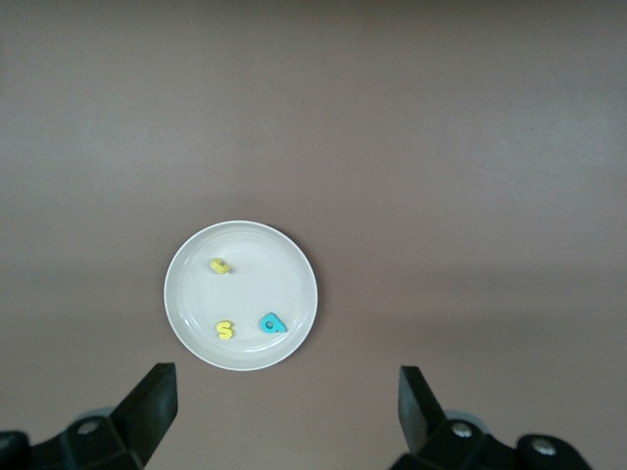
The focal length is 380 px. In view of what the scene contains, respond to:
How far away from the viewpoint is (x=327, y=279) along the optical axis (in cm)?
50.6

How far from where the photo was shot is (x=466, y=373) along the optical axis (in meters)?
0.514

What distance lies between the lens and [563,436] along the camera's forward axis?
51.8 cm

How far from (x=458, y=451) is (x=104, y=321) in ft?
1.779

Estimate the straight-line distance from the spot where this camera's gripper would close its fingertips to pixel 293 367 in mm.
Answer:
377

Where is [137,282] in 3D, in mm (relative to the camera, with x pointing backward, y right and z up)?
(-514, -243, -63)

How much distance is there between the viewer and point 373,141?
48.5cm

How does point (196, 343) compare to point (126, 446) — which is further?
point (196, 343)

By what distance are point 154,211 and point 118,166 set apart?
74mm

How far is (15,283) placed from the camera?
1.702 ft

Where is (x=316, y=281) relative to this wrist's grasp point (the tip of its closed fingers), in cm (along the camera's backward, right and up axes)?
(-34.3, 1.2, 0.0)

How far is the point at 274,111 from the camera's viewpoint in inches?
19.07

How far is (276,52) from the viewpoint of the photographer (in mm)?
477

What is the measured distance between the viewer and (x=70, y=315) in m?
0.522

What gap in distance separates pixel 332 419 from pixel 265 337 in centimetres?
15.1

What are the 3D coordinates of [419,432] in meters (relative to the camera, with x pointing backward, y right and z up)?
(-0.119, 0.033, -0.062)

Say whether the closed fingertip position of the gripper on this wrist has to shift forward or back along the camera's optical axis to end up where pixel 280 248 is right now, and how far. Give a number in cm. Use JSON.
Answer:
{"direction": "forward", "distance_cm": 33.2}

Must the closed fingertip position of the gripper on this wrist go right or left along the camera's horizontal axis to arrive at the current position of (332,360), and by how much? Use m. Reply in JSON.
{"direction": "right", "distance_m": 0.034}

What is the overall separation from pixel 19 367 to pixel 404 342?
0.542 meters

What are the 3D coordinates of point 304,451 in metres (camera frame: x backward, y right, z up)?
(-0.533, -0.017, -0.305)

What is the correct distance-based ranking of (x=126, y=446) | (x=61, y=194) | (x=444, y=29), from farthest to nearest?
(x=61, y=194)
(x=444, y=29)
(x=126, y=446)

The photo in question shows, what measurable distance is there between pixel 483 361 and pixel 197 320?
0.392 m

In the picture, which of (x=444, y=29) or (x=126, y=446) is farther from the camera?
(x=444, y=29)

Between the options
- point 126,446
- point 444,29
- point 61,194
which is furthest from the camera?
point 61,194

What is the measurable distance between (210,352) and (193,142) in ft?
0.917

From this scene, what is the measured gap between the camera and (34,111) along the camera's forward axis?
493 millimetres
